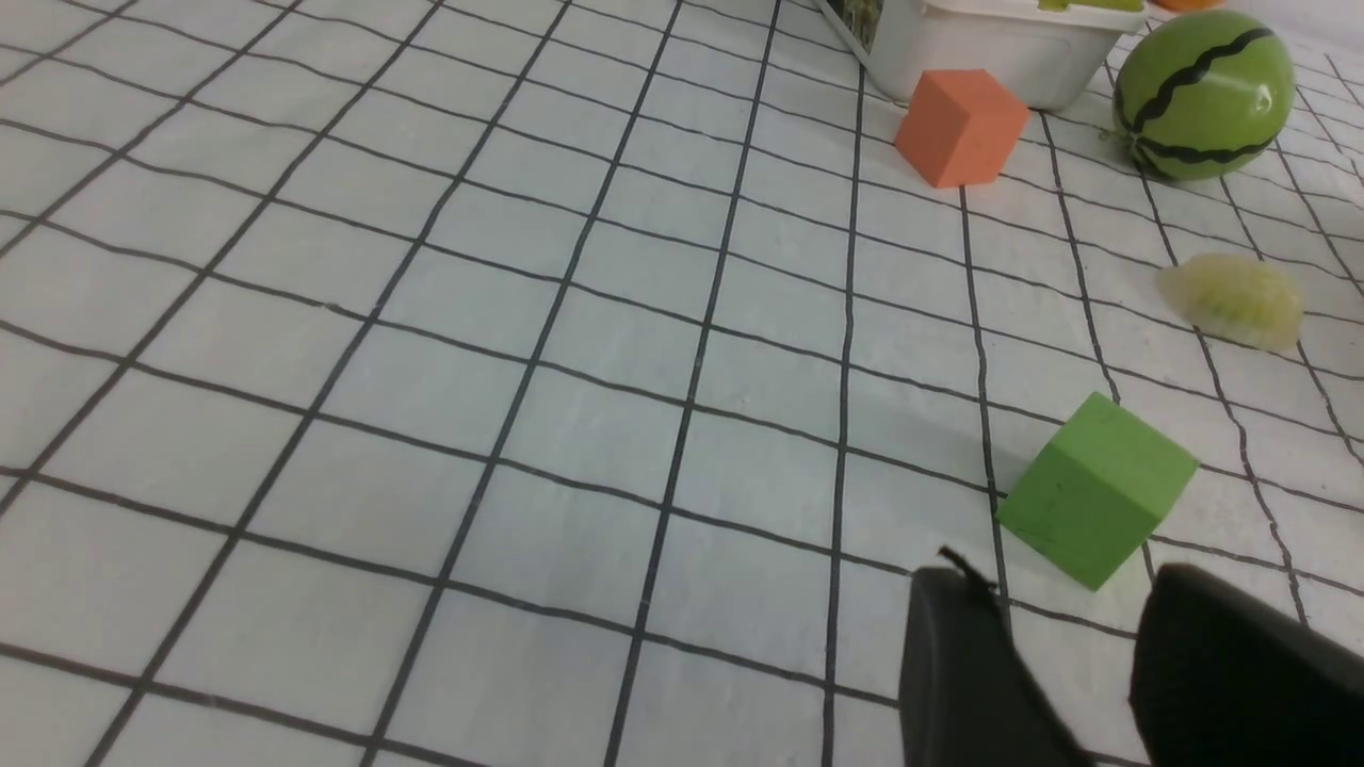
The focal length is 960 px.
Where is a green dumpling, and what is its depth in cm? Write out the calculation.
Pixel: (1235, 302)
Edges: (1218, 338), (1242, 256)
Apparent size = sqrt((1242 - 1218)**2 + (338 - 256)**2) = 85 px
True size ~ 3.4 cm
Distance from the camera = focal length * true size / apparent size = 960 * 3.4 / 85 = 38.4 cm
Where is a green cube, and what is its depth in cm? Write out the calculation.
Pixel: (1098, 516)
Edges: (1046, 558), (1148, 424)
Apparent size = sqrt((1148 - 1046)**2 + (558 - 424)**2) = 168 px
True size ~ 4.8 cm
Distance from the camera = focal length * true size / apparent size = 960 * 4.8 / 168 = 27.4 cm
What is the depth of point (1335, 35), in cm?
70.3
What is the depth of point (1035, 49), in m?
0.453
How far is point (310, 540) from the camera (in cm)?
22.7
